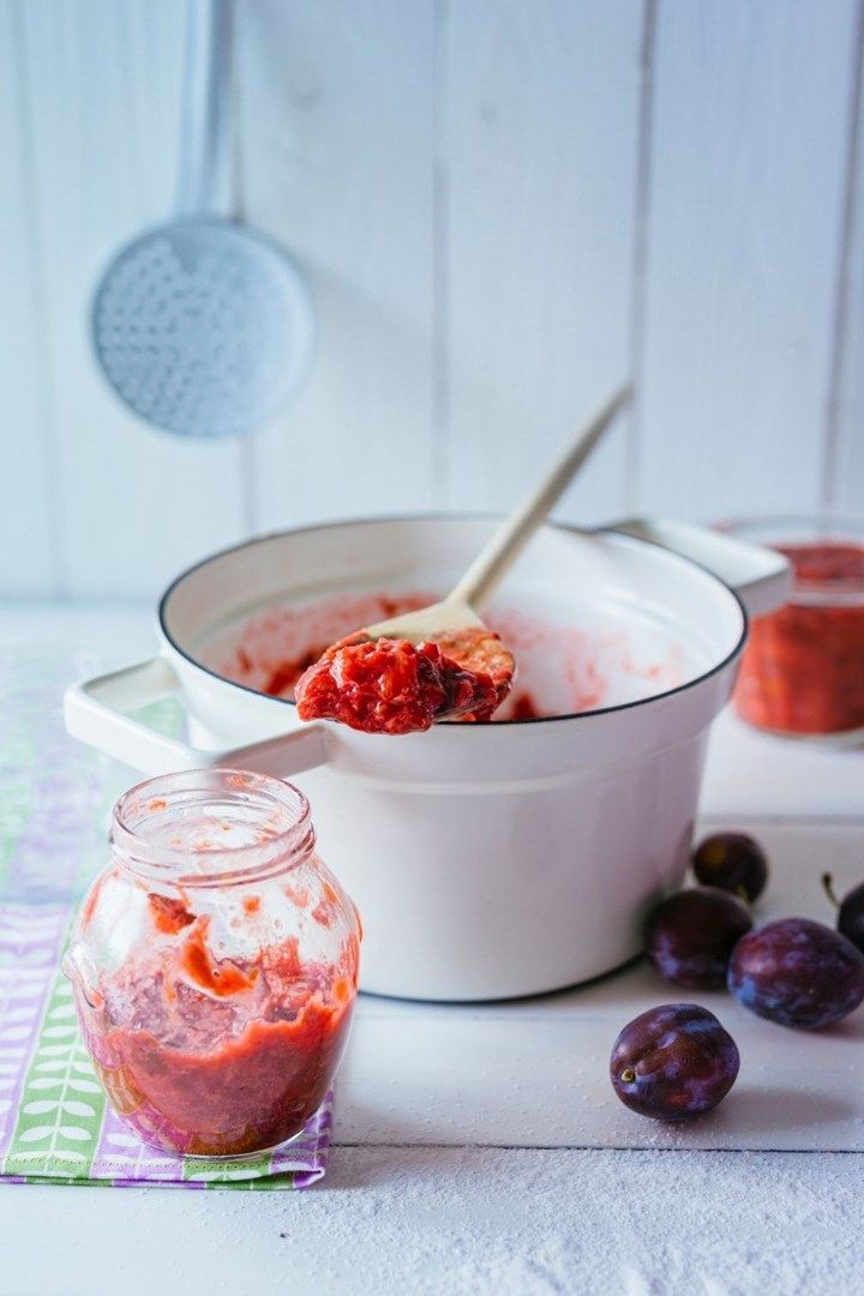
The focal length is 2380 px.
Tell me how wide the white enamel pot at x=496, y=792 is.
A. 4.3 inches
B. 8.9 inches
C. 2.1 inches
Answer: B
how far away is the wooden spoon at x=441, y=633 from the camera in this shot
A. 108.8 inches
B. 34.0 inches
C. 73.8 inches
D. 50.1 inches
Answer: B
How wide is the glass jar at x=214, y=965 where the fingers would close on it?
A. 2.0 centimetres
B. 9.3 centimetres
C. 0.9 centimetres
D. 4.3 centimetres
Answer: B
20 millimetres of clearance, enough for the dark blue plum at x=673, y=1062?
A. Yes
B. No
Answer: B
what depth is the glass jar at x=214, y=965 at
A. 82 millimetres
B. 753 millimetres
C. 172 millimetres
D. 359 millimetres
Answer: B
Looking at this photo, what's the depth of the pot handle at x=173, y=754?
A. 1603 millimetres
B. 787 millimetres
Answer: B
